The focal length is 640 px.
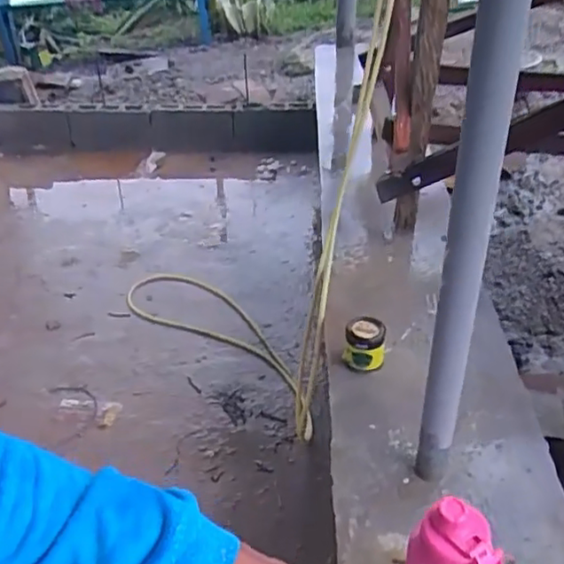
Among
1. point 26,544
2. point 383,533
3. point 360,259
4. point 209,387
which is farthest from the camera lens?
point 209,387

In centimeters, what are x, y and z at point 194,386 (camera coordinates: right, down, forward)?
(-24.9, 29.6, 183.8)

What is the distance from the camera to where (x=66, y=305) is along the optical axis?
2173mm

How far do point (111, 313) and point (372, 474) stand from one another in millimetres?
1359

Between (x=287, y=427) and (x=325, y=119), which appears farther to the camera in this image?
(x=325, y=119)

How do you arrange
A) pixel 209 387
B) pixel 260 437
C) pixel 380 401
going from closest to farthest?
pixel 380 401, pixel 260 437, pixel 209 387

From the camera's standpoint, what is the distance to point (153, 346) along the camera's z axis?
6.578 feet

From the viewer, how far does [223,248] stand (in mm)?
2470

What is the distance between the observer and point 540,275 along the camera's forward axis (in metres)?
1.861

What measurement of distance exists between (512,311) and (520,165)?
31.96 inches

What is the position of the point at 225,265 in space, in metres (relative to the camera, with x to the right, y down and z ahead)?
(-0.214, -0.063, 2.426)

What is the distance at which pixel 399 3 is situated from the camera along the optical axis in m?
1.382

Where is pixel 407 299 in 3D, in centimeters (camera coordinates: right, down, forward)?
(27.8, 3.8, 141.3)

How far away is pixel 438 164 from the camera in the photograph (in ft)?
4.743

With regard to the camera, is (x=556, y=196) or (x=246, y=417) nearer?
(x=246, y=417)

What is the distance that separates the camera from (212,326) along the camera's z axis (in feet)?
6.652

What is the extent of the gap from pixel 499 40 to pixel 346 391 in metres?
0.729

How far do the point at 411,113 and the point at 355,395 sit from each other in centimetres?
61.3

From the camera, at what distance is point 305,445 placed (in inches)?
64.43

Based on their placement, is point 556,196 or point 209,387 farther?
point 556,196

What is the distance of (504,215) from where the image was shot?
2.168 m

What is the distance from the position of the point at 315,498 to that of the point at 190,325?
28.00 inches

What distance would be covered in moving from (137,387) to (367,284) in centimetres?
78.3
